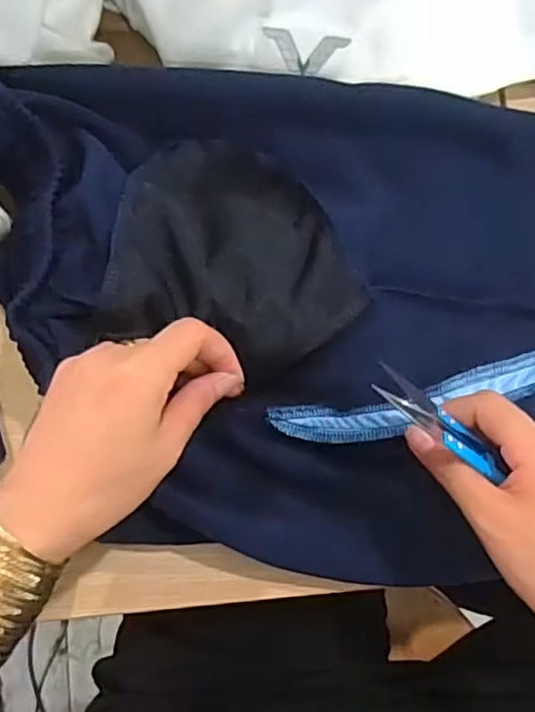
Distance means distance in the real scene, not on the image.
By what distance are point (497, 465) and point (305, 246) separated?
0.506ft

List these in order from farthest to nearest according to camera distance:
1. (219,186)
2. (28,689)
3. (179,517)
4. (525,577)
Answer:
(28,689), (219,186), (179,517), (525,577)

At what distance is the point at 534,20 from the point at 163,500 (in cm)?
35.5

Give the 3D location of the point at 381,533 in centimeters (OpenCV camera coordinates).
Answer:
(6.4, 10.2, 34.9)

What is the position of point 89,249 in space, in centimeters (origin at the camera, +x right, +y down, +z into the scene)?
(-9.1, -5.2, 33.6)

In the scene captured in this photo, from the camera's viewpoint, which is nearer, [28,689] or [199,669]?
[199,669]

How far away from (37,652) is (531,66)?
1106mm

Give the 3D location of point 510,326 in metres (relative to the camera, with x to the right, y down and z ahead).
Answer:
(0.147, -0.016, 0.385)

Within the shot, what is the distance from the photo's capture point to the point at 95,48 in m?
0.385

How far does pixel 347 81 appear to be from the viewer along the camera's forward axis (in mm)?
378

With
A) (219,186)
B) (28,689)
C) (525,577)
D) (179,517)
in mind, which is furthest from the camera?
(28,689)

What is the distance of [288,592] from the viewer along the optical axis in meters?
0.355

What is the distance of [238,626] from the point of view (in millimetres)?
381

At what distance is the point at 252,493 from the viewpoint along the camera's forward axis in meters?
0.349

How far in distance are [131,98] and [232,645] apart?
13.05 inches

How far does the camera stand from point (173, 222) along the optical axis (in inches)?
13.57

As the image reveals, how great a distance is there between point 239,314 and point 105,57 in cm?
17.8

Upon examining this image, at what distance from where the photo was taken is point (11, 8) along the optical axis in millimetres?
327

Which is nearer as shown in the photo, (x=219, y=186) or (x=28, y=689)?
(x=219, y=186)

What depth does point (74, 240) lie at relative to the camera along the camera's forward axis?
0.335 meters

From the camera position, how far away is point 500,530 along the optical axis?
0.936ft

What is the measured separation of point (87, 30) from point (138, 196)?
11.0 centimetres
